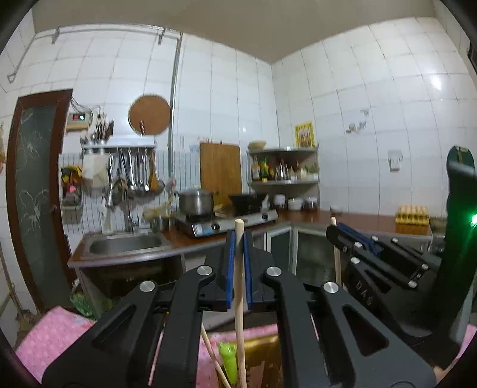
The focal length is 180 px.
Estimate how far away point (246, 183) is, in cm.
189.3
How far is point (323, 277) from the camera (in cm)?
120.5
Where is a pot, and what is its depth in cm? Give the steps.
Location: (194, 202)
Endpoints: (179, 204), (213, 201)
Size in the image = √((213 − 179)² + (204 − 201)²) = 34 px
Physical size ≈ 23.2 cm
Distance = focal length × physical size ÷ size in the image = 180 × 23.2 ÷ 34 = 122.8 cm
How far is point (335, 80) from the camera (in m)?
1.480
